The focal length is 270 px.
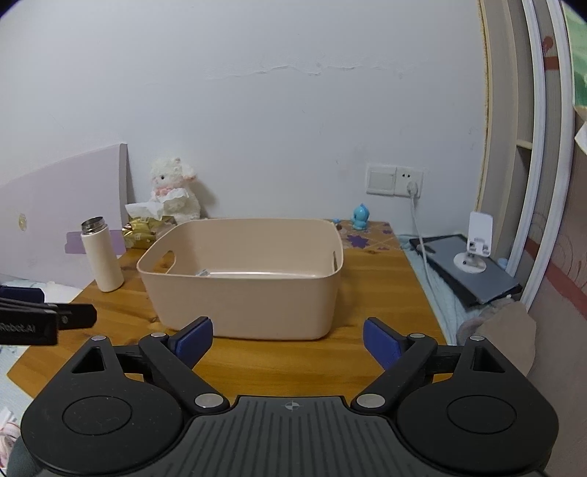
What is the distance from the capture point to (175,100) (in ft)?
2.224

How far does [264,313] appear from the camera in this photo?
346mm

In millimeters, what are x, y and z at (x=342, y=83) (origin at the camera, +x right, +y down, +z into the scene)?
(129, -474, 635)

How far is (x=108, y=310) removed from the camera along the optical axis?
1.418 feet

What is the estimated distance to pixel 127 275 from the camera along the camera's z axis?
1.793ft

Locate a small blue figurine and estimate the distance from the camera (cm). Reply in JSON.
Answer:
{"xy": [360, 217], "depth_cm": 73.4}

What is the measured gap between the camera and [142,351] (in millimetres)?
78

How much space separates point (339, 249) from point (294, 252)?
13.3 cm

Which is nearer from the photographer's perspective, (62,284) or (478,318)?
(478,318)

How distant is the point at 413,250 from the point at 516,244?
0.331 meters

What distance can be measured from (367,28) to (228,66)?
41.1cm

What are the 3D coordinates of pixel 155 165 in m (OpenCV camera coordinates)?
(-0.405, -0.265, 0.689)

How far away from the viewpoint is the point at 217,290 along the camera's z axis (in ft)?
1.076

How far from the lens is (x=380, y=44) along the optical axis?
1.847ft

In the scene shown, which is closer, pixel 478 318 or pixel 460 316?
pixel 478 318

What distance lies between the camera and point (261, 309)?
34.2 centimetres

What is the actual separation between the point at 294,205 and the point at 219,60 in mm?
505

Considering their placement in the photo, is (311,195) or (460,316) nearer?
(460,316)
